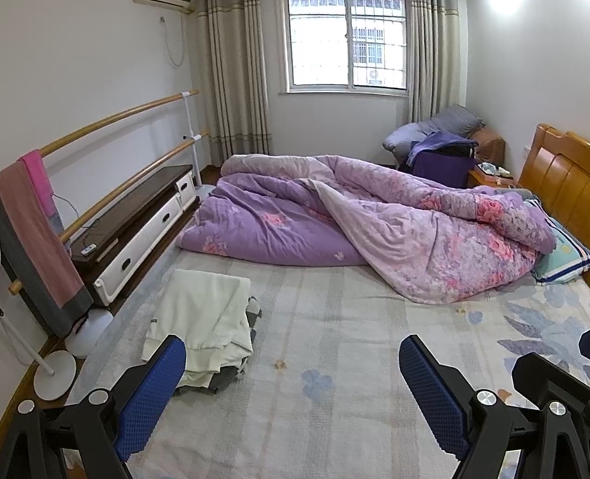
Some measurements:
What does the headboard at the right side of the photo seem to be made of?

It seems to be made of wood.

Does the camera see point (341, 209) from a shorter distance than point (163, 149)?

Yes.

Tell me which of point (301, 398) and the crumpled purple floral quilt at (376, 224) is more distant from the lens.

The crumpled purple floral quilt at (376, 224).

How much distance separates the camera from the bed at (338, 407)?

615 millimeters.

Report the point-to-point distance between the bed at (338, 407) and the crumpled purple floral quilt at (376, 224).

667 millimeters.

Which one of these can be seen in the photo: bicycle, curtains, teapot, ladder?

Curtains

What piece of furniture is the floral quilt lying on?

Bed

